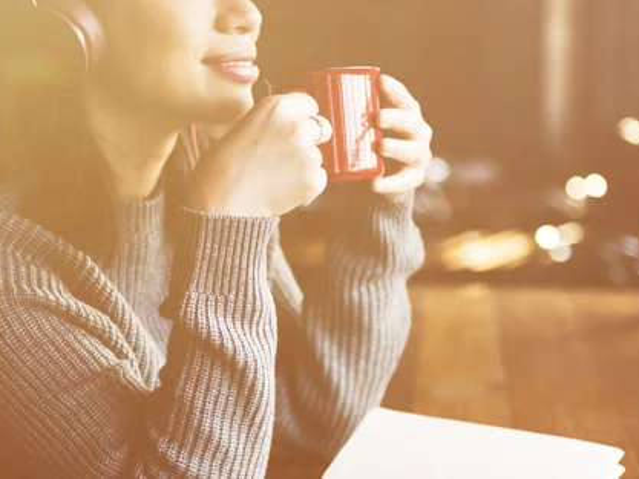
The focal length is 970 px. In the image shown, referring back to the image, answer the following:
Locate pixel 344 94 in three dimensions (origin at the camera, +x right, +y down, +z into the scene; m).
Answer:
(0.02, -0.13, 0.87)

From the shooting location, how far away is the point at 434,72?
6.45m

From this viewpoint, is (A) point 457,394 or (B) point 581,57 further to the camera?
(B) point 581,57

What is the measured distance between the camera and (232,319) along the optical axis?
81 centimetres

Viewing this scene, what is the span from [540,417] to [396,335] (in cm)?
19

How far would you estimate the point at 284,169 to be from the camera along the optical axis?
32.3 inches

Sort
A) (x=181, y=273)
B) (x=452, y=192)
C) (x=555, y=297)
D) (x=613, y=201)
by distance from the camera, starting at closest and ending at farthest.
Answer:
(x=181, y=273), (x=555, y=297), (x=613, y=201), (x=452, y=192)

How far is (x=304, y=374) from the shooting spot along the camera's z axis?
108 cm

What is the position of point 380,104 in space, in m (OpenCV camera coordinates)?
(0.06, -0.14, 0.99)

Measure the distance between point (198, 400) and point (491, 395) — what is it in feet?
1.65

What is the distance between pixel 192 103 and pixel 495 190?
5116 millimetres

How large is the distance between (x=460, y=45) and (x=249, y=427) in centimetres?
585

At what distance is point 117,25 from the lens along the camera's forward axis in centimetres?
91

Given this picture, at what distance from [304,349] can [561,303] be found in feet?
2.27

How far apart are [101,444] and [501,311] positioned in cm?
93

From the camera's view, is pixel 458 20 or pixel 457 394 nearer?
pixel 457 394

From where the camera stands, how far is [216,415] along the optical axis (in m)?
0.80

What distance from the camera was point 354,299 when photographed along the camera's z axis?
108 centimetres

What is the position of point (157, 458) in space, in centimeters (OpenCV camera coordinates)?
(-13, 18, 79)

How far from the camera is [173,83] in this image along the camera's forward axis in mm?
903

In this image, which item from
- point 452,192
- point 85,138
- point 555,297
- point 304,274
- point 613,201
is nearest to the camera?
point 85,138

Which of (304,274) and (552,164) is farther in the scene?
(552,164)

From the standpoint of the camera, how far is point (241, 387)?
0.81m
